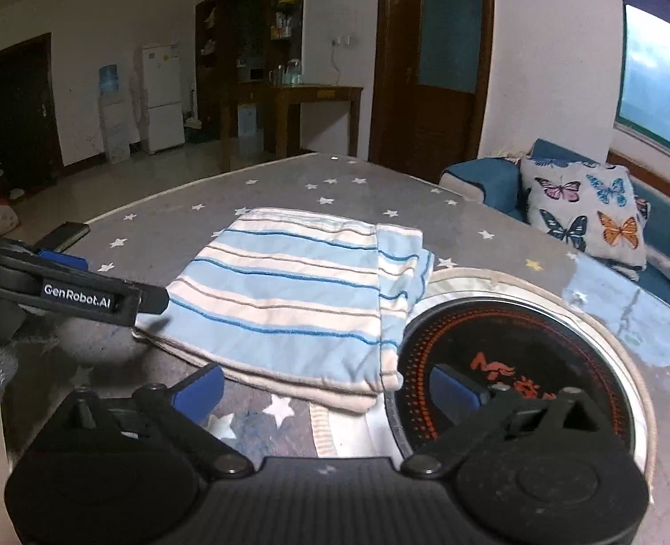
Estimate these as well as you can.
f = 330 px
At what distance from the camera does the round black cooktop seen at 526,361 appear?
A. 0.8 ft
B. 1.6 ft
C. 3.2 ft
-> A. 0.8 ft
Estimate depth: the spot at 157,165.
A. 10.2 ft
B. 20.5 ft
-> A. 10.2 ft
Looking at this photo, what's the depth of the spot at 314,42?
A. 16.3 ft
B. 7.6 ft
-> B. 7.6 ft
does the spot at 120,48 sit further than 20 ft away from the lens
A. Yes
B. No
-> B. No
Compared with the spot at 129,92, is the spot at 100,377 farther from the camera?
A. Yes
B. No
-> B. No
